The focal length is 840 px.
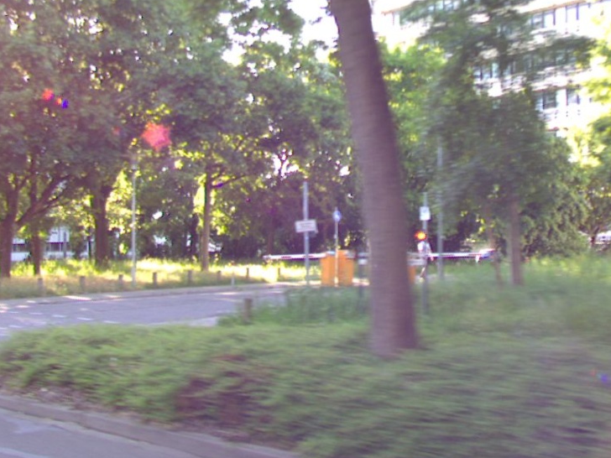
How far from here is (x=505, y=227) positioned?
14.5m

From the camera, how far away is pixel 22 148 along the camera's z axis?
23976mm

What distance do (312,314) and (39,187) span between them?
1913cm

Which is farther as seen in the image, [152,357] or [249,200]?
[249,200]

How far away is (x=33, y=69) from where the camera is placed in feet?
80.6

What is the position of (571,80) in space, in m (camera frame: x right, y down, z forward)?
(4.43, -2.41, 13.81)

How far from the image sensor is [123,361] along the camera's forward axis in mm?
8569

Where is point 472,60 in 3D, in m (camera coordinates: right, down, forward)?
(2.97, -2.88, 14.70)

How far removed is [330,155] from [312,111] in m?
7.77

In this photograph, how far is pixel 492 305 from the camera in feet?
43.0

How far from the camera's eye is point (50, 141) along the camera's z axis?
980 inches

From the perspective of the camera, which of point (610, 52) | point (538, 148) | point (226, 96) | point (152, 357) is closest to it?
point (152, 357)

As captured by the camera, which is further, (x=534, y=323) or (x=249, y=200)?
(x=249, y=200)

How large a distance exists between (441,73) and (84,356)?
38.9 metres

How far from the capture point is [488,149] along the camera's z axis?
14544 millimetres

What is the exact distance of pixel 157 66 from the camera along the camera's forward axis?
26.8 metres

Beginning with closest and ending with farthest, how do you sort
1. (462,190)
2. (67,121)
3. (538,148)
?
(538,148)
(67,121)
(462,190)

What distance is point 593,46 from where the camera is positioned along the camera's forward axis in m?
13.7

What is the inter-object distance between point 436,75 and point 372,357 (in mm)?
39178

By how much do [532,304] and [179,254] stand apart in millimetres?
59019

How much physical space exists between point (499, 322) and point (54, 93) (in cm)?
1642

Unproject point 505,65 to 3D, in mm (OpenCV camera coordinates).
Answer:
(4126, -3274, 17149)

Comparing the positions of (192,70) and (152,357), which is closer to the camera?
(152,357)
